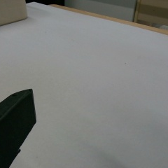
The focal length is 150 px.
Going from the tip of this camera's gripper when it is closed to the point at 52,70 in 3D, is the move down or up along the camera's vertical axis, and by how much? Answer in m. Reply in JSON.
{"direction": "up", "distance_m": 0.029}

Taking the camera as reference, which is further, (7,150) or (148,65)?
(148,65)

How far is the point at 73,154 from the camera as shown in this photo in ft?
0.478

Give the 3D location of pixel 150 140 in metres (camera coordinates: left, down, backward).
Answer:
(-0.069, 0.059, -0.153)

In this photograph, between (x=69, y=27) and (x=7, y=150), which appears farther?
(x=69, y=27)

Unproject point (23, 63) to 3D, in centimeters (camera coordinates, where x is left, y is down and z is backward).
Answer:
(10.5, -3.5, -27.3)

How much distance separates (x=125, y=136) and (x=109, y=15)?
157.1 cm

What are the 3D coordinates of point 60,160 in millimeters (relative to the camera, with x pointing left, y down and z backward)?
(21, 70, -142)

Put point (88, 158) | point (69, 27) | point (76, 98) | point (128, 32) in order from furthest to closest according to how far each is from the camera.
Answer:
point (69, 27) → point (128, 32) → point (76, 98) → point (88, 158)

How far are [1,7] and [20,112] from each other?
1.368ft

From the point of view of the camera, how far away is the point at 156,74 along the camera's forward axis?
24.2 centimetres

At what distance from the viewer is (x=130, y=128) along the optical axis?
166mm

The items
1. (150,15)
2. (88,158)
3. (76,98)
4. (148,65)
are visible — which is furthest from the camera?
(150,15)

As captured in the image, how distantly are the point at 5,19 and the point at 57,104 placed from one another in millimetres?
342

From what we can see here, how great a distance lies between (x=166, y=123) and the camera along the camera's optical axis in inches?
6.64

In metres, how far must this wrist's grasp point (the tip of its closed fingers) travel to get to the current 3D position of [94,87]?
0.109

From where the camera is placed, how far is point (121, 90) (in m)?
0.214

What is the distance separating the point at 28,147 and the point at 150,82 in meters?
0.185

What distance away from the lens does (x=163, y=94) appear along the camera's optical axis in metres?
0.205

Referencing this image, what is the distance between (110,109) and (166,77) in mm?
118

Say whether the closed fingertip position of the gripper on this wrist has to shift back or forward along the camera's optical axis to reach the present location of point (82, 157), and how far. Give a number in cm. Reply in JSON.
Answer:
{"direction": "forward", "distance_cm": 3.1}

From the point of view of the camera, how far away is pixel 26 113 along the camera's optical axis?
8.0 centimetres

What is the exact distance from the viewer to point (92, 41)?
34.2cm

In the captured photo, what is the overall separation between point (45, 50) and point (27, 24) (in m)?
0.173

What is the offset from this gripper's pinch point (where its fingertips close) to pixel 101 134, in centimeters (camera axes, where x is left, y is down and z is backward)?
(-0.3, 4.7, -5.0)

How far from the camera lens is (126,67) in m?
0.259
